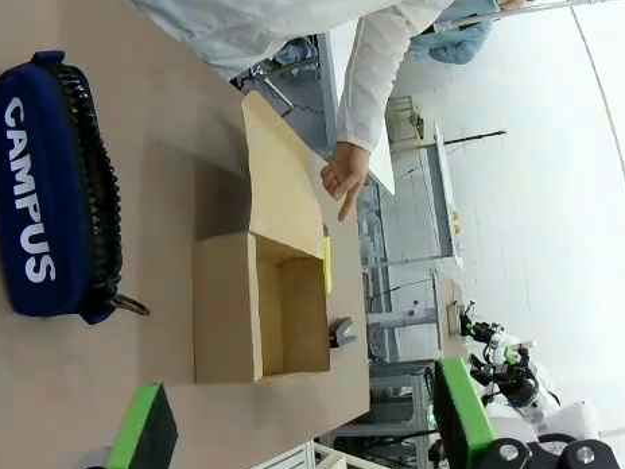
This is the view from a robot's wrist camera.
The camera is separated from the spot at (321,411) by 0.90 m.
Along the camera's viewing axis, the spot at (123,82) is 0.52 m out.
The distance separating the spot at (321,411) and the spot at (528,307) is roughly 3.46 m.
Measured point to point, the spot at (123,82) and the spot at (433,162) are 3.32 m apart.
